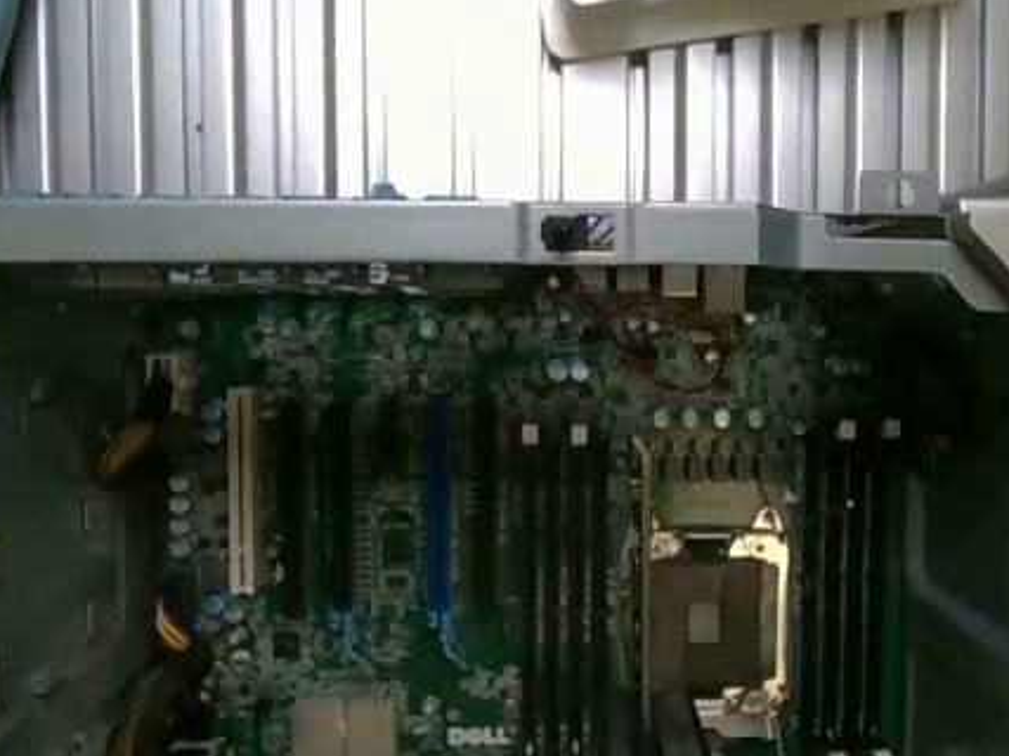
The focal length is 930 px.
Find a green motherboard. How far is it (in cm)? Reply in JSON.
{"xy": [428, 494], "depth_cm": 40.4}
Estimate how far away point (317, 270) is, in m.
0.285
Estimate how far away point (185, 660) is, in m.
0.337
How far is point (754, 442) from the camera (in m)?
0.414
